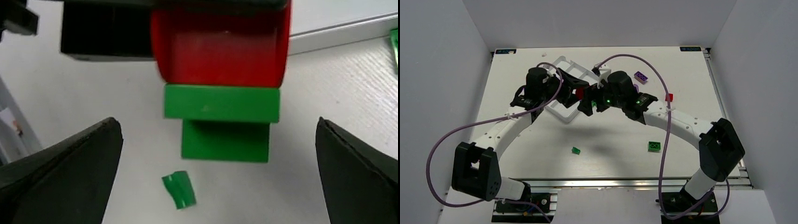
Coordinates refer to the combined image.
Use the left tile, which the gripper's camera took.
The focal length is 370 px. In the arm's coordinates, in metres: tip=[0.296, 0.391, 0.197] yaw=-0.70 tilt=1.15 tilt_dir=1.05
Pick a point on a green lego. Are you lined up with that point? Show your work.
Green lego: at (220, 103)
Going straight down, the gripper lands at: (303, 152)
Error right in the picture ≈ 0.024 m (measured parallel to the ground, though from here the point appears left of the landing spot)
Error up in the picture ≈ -0.001 m
Picture right, in the arm's axes = (cos(yaw), sin(yaw)) = (cos(-0.70), sin(-0.70)) = (0.765, -0.644)
Picture up, in the arm's axes = (-sin(yaw), cos(yaw)) = (0.644, 0.765)
Move = error right · picture right + error up · picture up = 0.024 · (0.765, -0.644) + (-0.001) · (0.644, 0.765) = (0.018, -0.016) m
Goal = tip + move = (0.296, 0.391) + (0.018, -0.016) = (0.314, 0.375) m
Distance to move = √(0.018² + (-0.016)²) = 0.024 m
Lined up (within 0.02 m)? 0.024 ≥ 0.02, so no
